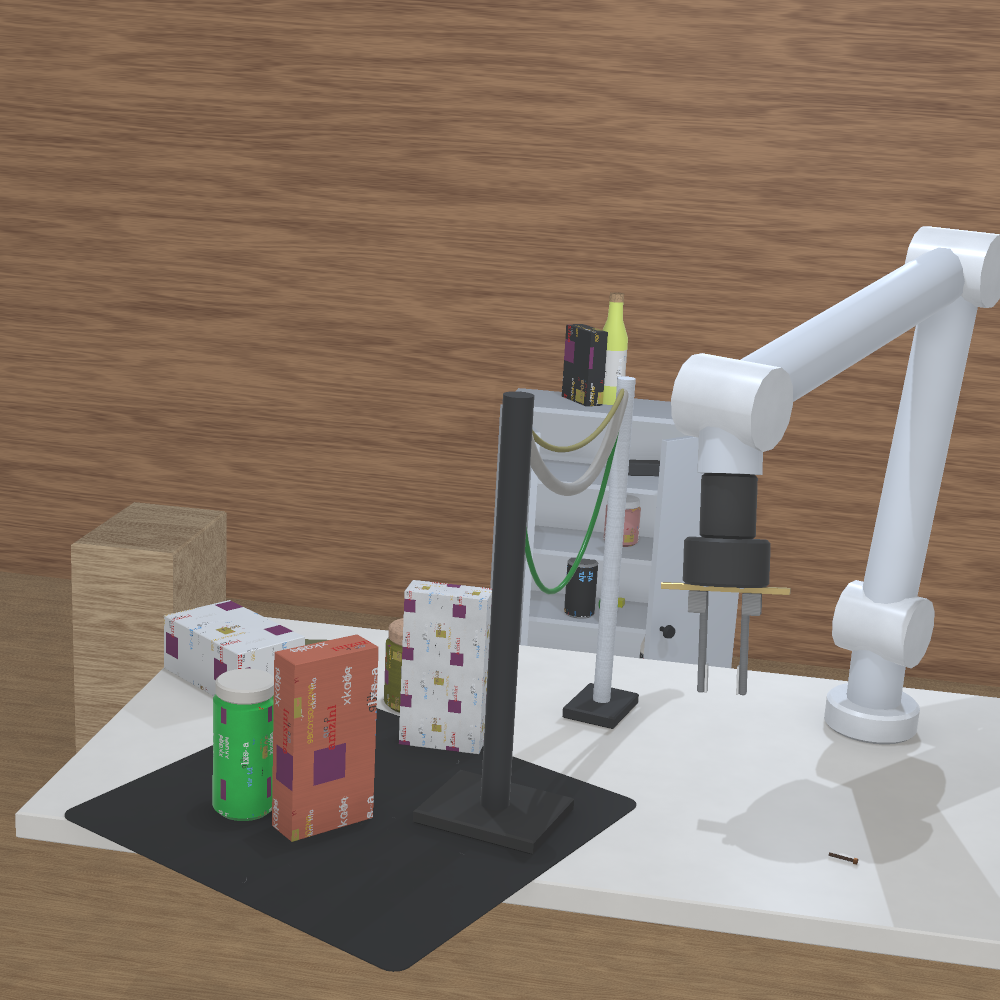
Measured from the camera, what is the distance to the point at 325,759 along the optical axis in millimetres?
1451

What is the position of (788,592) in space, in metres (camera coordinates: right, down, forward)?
(0.276, 0.088, 1.452)

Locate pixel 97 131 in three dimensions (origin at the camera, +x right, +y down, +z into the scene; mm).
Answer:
(-1036, -948, 3913)

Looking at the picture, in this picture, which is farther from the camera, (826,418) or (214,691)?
(826,418)

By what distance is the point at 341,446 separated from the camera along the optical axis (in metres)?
4.02

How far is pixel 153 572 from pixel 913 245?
61.35 inches

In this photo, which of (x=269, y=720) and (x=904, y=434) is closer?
(x=269, y=720)

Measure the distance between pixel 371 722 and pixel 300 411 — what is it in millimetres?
2608

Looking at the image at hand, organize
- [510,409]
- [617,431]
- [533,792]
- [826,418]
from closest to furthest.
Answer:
[510,409], [533,792], [617,431], [826,418]

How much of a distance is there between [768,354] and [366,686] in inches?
19.95

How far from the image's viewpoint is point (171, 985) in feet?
8.01

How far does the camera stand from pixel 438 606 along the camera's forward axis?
162.1 centimetres

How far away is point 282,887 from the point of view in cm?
137.2

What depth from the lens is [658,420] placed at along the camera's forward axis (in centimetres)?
310.2

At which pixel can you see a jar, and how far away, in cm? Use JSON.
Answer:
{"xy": [243, 744], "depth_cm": 145.8}

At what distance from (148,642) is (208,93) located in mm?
1670

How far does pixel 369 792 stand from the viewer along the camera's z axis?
149.6 centimetres

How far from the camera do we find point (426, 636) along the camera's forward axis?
1.63 meters
